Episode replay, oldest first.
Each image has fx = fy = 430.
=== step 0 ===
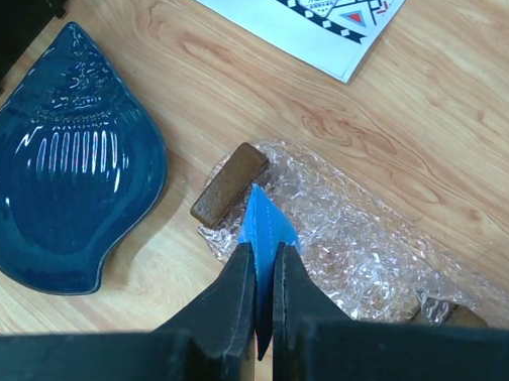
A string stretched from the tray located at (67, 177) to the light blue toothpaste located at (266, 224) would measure 277 millimeters.
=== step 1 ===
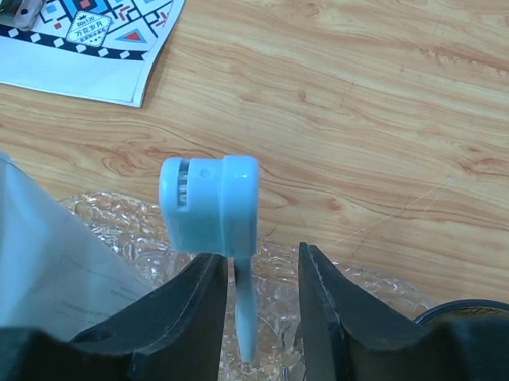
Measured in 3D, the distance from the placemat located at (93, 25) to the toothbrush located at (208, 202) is 296 millimeters.
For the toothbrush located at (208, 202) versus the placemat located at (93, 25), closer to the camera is the toothbrush.
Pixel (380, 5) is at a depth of 337 millimeters.
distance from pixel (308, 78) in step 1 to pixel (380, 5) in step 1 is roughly 86 millimeters
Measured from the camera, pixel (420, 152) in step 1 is 298 millimeters away.
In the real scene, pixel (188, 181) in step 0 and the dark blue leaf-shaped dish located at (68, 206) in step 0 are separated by 97 millimeters, point to point.
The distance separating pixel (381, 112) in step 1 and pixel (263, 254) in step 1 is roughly 132 millimeters.
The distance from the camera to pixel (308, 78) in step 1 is 318 millimeters.
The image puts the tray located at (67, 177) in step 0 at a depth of 349 millimeters.
